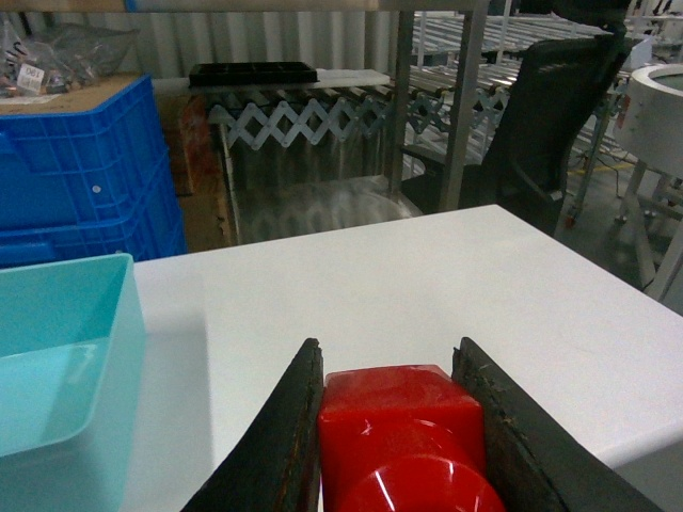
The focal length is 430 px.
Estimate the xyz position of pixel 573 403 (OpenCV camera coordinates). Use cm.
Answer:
(23.0, 13.9, 43.4)

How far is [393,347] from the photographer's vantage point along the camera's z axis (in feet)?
1.643

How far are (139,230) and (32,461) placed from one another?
1.659ft

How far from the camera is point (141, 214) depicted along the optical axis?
73.0 centimetres

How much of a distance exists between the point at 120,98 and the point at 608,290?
0.793m

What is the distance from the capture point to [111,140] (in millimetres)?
629

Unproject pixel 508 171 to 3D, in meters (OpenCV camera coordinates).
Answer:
(0.489, -0.291, 1.297)

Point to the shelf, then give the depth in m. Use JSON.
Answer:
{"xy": [464, 107], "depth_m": 1.058}

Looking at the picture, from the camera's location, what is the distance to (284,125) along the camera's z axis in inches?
62.91

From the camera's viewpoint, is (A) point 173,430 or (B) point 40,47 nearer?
(A) point 173,430

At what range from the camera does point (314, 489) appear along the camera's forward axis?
73 mm

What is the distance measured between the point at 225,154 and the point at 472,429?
5.044 ft

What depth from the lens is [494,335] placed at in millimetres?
523

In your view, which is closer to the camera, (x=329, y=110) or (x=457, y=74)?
(x=457, y=74)

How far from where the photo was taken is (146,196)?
770 mm

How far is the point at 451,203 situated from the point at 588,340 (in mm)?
732

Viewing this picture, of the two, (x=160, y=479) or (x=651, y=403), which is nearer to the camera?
(x=160, y=479)

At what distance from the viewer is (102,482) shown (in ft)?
0.977
